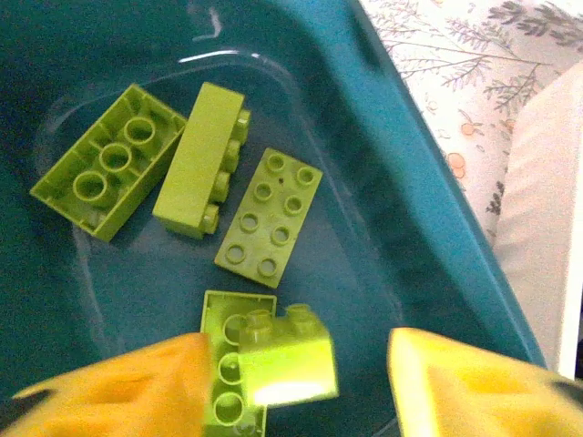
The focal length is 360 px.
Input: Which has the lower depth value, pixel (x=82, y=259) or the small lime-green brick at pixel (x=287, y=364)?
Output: The small lime-green brick at pixel (x=287, y=364)
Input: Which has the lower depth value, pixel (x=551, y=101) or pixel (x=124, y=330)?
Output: Pixel (x=124, y=330)
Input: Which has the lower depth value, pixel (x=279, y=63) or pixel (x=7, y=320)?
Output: Pixel (x=7, y=320)
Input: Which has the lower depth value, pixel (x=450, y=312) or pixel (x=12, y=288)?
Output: Pixel (x=12, y=288)
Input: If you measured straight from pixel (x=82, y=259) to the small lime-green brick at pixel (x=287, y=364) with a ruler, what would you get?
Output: ~11.0 cm
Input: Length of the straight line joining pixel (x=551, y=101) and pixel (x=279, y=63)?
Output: ~15.0 cm
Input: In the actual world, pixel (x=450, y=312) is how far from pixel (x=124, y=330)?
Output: ~14.4 cm
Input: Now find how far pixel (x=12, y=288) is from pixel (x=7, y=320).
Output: ~1.3 cm
